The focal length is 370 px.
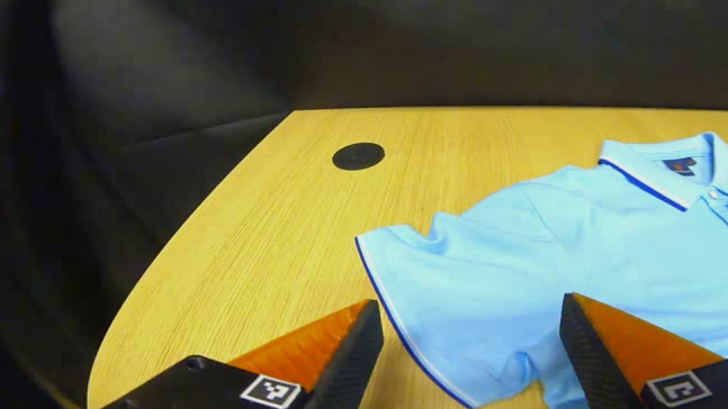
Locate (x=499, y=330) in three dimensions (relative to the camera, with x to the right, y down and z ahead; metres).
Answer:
(0.066, 0.080, 0.173)

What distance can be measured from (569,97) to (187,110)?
55.0 cm

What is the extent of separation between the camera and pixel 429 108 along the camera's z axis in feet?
1.407

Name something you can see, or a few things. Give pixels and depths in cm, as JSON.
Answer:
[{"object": "wooden table", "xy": [285, 234], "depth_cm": 27.7}, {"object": "light blue polo shirt", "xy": [655, 246], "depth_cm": 18.7}]

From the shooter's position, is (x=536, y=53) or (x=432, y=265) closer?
(x=432, y=265)

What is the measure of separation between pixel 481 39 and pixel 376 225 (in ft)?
0.891

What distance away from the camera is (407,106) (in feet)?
1.446

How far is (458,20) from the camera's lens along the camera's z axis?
34.3 cm

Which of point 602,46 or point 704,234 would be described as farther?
point 602,46

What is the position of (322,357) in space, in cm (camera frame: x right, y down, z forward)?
(-1.7, 5.7, 10.9)

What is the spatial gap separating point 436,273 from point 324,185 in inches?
5.85

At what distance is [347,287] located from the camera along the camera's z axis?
22.5 centimetres

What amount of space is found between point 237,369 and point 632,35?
1.629ft

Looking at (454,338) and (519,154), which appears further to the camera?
(519,154)

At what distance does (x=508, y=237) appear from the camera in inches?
9.08

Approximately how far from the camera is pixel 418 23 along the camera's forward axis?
1.169 feet

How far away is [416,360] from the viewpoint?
0.561ft

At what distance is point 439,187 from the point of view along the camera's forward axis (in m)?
0.296
